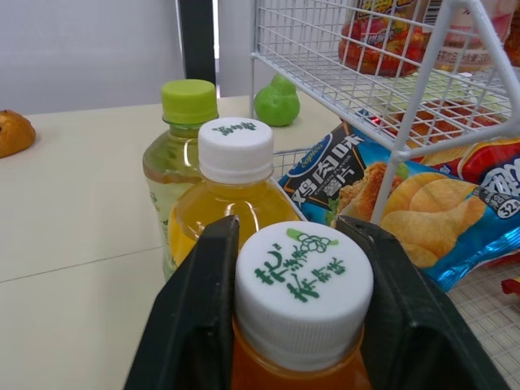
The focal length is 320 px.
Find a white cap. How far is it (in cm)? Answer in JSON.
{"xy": [304, 283], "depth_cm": 6.8}
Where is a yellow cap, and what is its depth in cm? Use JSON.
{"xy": [188, 99], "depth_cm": 16.2}
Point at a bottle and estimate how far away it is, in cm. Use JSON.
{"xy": [171, 160], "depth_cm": 17.2}
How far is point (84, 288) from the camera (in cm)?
26.2
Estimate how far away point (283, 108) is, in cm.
50.5
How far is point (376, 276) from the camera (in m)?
0.070
